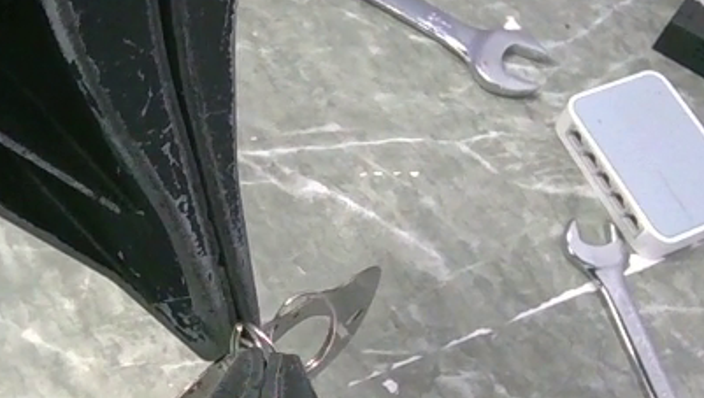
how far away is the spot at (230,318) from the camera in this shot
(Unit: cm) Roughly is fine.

16

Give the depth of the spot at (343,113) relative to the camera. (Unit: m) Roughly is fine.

0.47

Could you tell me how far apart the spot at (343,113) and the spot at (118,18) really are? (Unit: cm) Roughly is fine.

35

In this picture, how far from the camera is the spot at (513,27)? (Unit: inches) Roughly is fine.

20

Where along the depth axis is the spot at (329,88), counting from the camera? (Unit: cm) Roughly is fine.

47

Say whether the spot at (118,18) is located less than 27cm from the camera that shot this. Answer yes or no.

yes

